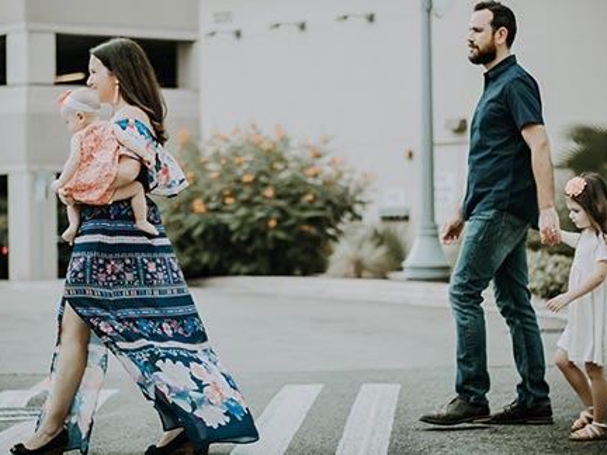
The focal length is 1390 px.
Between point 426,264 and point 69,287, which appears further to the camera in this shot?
point 426,264

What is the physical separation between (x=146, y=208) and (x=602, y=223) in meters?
2.16

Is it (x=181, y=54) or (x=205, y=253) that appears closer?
(x=205, y=253)

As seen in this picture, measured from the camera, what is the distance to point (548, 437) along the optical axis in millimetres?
6604

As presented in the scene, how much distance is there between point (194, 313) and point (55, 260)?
84.3 feet

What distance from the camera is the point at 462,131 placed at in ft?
81.0

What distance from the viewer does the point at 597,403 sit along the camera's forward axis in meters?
6.53

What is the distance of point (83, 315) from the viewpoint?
19.6 ft

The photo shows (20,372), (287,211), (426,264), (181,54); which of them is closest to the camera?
(20,372)

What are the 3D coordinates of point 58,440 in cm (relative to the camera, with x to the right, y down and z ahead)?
(-105, 92, 597)

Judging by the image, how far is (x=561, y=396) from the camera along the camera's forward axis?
8.09 metres

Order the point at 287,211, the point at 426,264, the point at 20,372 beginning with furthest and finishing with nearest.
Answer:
the point at 287,211 → the point at 426,264 → the point at 20,372

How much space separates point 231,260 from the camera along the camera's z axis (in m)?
22.9

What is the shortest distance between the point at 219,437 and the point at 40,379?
4111 millimetres

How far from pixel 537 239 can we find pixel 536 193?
13.9 m

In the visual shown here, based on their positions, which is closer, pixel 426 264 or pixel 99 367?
pixel 99 367

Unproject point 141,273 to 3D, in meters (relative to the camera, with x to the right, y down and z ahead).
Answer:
(-0.70, 0.20, 6.00)

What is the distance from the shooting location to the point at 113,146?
6054 mm

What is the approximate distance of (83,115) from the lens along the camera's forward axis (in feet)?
20.6

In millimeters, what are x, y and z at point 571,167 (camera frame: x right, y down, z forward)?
(4101, -915, 21451)

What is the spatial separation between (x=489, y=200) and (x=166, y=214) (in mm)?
16671

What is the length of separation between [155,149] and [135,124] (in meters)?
0.14

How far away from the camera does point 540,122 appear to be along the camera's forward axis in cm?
681
